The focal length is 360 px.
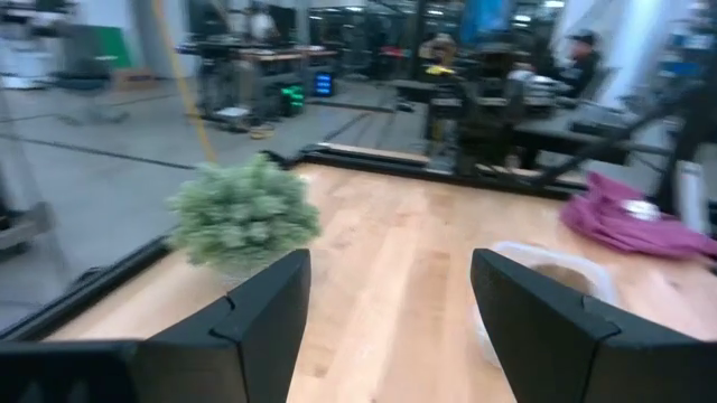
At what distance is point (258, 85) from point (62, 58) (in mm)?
2091

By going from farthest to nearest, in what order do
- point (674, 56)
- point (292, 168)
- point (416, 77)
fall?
point (674, 56) > point (416, 77) > point (292, 168)

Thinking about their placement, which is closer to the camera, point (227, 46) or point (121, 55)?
point (227, 46)

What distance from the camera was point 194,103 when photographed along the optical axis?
3885 millimetres

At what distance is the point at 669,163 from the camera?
0.589 metres

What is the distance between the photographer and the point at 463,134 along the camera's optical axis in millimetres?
726

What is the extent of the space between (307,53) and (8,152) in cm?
283.5

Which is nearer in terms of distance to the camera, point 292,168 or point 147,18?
point 292,168

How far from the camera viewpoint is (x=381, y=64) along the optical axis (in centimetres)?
458.8

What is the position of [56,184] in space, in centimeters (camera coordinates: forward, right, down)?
(238.6, -202.8, -13.7)

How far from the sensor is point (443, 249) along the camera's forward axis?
1.649ft

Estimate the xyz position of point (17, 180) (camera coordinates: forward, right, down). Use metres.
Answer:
(2.162, -2.072, -0.144)

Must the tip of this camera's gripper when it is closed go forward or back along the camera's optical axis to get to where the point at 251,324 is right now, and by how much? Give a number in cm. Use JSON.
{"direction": "back", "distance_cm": 4.6}

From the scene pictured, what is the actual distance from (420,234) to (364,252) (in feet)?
0.330

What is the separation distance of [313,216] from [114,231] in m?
1.993

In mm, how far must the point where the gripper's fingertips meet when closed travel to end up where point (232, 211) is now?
258

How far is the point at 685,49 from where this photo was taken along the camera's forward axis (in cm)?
304.4

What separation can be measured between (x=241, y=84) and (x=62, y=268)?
8.411 ft

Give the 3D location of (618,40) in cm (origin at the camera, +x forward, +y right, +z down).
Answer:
(324.8, 233.1, -148.5)

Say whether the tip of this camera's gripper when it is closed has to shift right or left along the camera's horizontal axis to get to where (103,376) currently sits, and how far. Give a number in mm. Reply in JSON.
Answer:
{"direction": "left", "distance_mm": 36}

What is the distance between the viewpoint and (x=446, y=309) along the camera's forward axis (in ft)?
1.287

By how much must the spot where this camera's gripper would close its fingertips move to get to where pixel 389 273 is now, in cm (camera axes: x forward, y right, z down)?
(33.8, 2.4, 6.6)

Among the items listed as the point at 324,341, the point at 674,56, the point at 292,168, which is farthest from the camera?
the point at 674,56

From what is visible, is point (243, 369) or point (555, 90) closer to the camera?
point (243, 369)

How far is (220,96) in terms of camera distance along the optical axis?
3762 mm

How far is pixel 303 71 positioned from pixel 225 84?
0.912 meters

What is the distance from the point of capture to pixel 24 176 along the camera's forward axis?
2.375 m
